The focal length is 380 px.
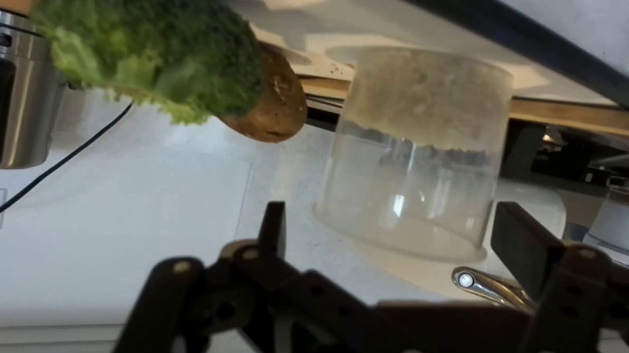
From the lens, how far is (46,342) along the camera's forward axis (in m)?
0.674

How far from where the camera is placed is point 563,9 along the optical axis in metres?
0.117

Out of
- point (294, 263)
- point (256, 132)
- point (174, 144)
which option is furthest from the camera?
point (294, 263)

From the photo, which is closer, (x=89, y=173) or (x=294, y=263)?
(x=89, y=173)

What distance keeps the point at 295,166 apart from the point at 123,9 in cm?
71.7

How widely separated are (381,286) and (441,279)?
0.668 m

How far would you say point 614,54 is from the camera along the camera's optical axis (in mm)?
131

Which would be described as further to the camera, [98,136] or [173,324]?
[98,136]

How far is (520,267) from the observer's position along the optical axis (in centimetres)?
13.8

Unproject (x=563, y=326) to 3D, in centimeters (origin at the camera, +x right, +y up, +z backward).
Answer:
(5.1, -3.0, -7.9)

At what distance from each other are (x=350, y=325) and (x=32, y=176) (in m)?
0.724

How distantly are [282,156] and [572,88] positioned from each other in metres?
0.674

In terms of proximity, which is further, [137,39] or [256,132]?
[256,132]

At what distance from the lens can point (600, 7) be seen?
12.3 cm

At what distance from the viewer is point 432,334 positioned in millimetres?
85

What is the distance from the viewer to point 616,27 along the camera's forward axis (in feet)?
0.419

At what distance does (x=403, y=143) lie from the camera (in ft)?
0.409

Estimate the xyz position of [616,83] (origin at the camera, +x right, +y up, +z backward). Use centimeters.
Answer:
(10.5, 3.3, -13.4)

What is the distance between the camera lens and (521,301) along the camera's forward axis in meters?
0.308

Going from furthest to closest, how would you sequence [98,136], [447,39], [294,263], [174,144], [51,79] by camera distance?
[294,263], [174,144], [98,136], [51,79], [447,39]

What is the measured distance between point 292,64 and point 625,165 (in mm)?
376

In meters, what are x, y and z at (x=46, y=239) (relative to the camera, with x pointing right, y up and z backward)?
(-0.460, -0.109, -0.664)

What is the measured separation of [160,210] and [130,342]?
0.688m
